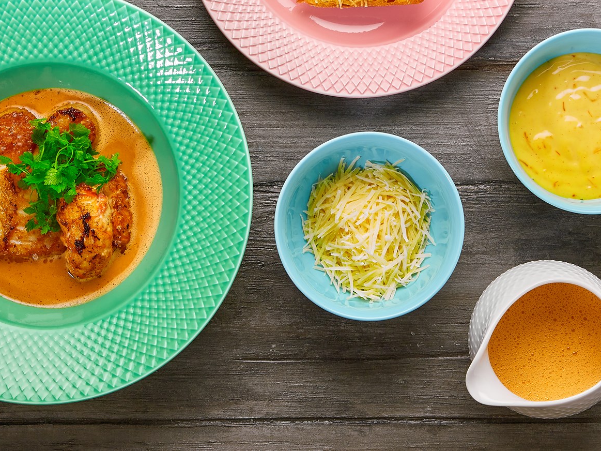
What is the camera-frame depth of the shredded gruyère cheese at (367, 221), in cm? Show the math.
Opposite edges: (367, 161), (367, 299)
Real size across the line of sight ≈ 8.3 cm
Size in pixels = 299 - 161 = 138 px
Focal length ≈ 1580 px
Depth = focal length · real size / size in pixels = 1580 · 8.3 / 138 = 95.0 cm
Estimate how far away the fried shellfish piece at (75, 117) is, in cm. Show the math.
Opposite edges: (48, 116), (97, 138)
Real size across the line of sight ≈ 3.2 cm
Size in pixels = √((97 - 48)² + (138 - 116)²) = 54 px
Depth = focal length · real size / size in pixels = 1580 · 3.2 / 54 = 93.6 cm
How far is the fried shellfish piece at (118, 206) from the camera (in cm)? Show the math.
Opposite edges: (110, 179), (126, 249)
Real size across the line of sight ≈ 4.3 cm
Size in pixels = √((126 - 110)² + (249 - 179)²) = 72 px
Depth = focal length · real size / size in pixels = 1580 · 4.3 / 72 = 94.4 cm
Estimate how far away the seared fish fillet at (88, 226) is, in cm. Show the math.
Opposite edges: (79, 185), (97, 277)
Real size across the line of sight ≈ 5.5 cm
Size in pixels = √((97 - 79)² + (277 - 185)²) = 94 px
Depth = focal length · real size / size in pixels = 1580 · 5.5 / 94 = 92.4 cm
